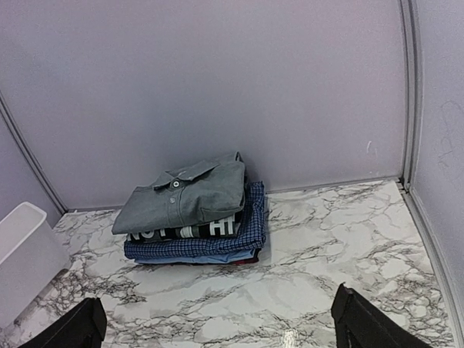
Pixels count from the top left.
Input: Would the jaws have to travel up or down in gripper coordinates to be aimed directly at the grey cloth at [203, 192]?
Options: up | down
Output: down
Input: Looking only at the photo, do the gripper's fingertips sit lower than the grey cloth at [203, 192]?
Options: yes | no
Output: yes
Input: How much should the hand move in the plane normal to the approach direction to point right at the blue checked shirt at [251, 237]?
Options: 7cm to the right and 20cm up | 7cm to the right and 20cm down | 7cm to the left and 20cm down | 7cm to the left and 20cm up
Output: 7cm to the right and 20cm down
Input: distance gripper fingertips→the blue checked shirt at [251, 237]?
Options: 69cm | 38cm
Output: 38cm
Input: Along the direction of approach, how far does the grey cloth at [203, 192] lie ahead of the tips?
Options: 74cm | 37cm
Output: 37cm
